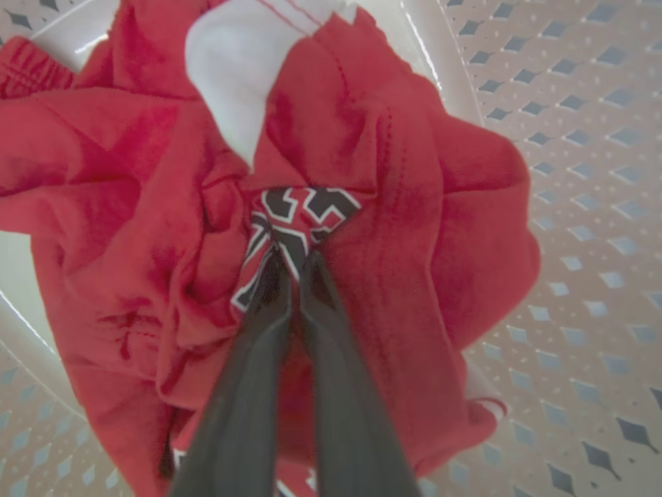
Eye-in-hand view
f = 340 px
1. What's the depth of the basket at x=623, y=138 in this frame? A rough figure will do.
5 in
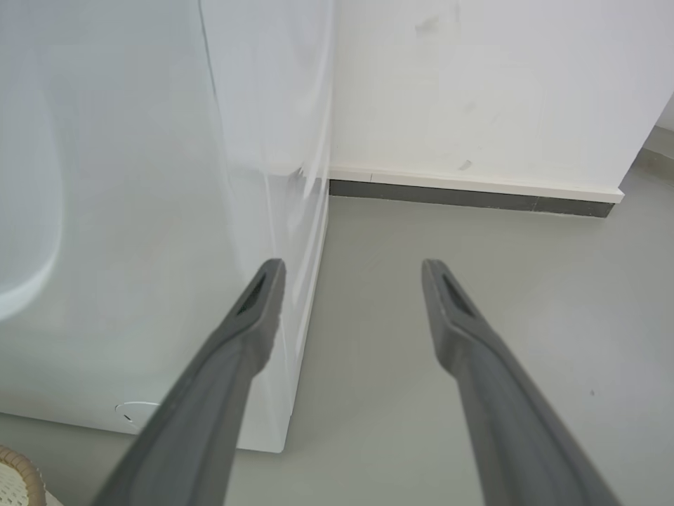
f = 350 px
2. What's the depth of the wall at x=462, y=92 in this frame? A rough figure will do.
26 in
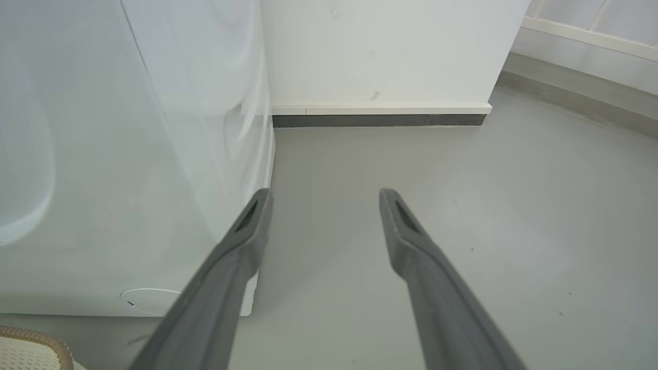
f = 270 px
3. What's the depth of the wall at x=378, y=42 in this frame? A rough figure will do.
28 in
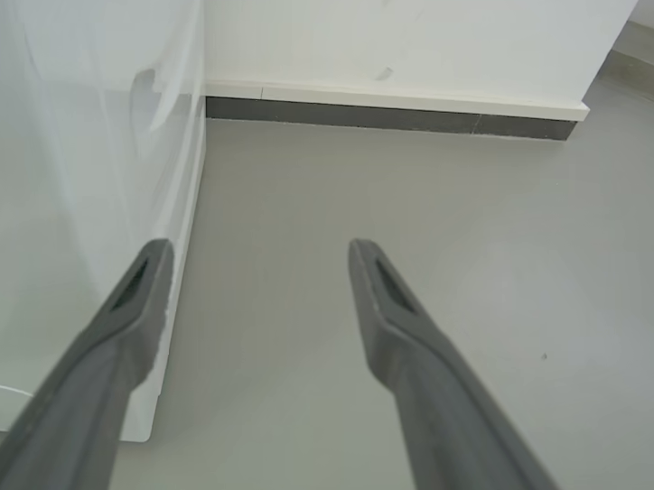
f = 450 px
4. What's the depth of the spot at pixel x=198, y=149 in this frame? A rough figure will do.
24 in
